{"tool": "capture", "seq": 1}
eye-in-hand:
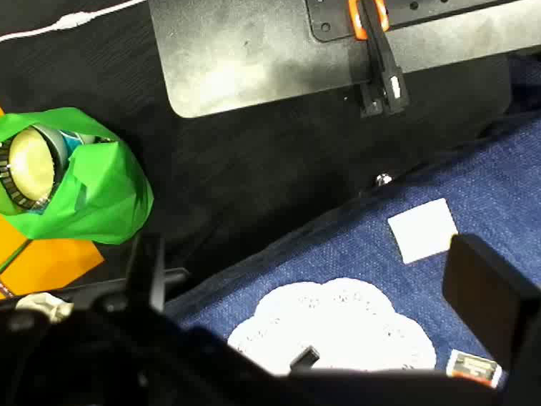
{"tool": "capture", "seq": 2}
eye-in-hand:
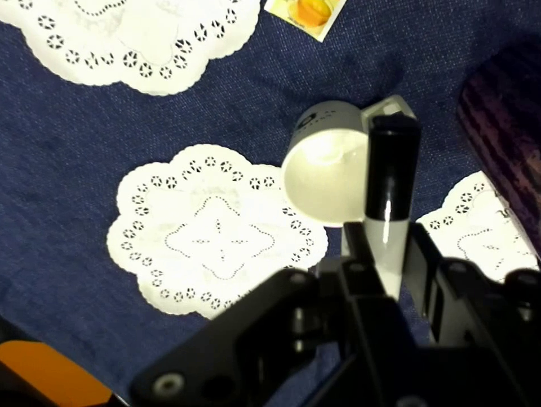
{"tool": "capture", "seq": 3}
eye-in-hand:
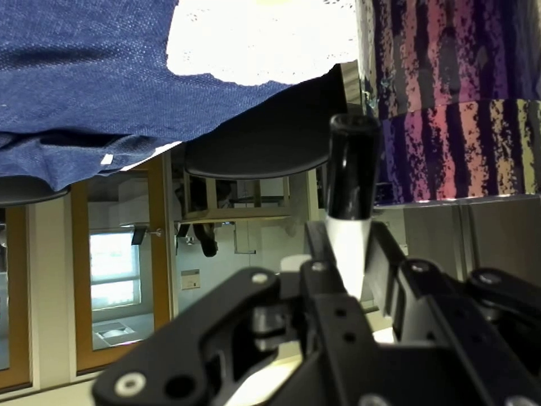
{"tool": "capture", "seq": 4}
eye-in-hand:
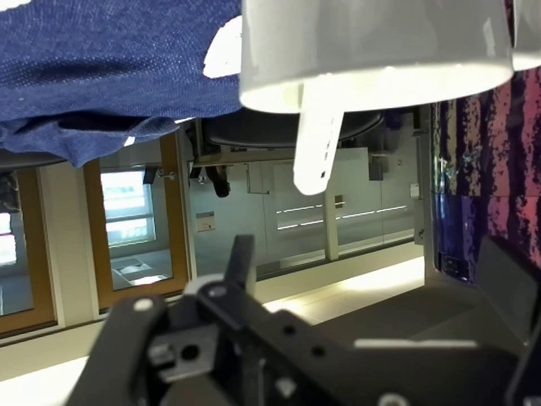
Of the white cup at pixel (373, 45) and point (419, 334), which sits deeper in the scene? point (419, 334)
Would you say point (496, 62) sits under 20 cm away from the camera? Yes
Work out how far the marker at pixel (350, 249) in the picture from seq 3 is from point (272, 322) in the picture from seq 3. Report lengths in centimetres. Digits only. 5
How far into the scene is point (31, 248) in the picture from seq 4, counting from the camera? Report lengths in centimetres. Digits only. 384
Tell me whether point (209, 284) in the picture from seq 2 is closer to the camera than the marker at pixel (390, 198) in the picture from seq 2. No
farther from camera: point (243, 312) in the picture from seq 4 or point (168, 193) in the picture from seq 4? point (168, 193) in the picture from seq 4
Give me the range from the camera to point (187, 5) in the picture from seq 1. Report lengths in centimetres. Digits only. 48
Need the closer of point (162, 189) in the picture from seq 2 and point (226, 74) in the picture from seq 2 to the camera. point (226, 74) in the picture from seq 2
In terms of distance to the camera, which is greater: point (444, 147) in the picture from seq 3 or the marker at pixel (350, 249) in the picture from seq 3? point (444, 147) in the picture from seq 3
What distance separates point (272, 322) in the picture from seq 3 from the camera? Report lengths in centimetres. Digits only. 12
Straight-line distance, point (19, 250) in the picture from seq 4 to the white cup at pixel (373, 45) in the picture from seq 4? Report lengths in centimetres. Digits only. 450
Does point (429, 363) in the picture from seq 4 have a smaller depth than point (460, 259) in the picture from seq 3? Yes
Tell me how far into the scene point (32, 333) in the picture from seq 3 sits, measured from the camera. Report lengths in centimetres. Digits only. 365
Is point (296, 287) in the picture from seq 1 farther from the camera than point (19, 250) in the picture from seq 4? No
